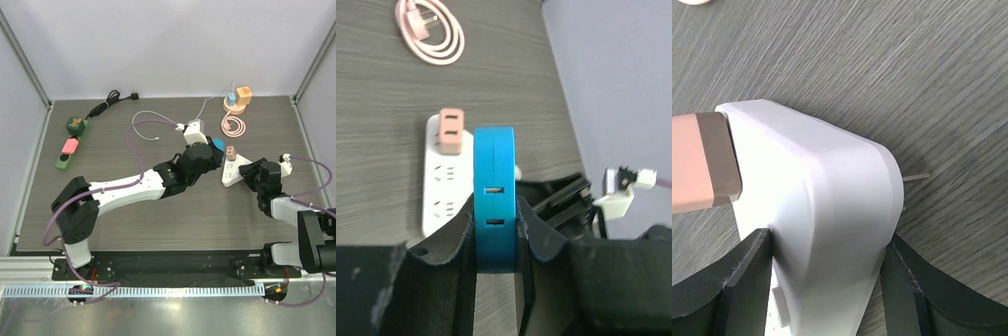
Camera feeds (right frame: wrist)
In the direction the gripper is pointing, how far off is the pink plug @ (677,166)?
The gripper's remaining advance to be level with the pink plug @ (677,166) is 34 millimetres.
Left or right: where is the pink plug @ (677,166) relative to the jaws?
With respect to the fingers, the pink plug @ (677,166) is located on the left.
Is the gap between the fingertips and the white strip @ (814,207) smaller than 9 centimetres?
yes
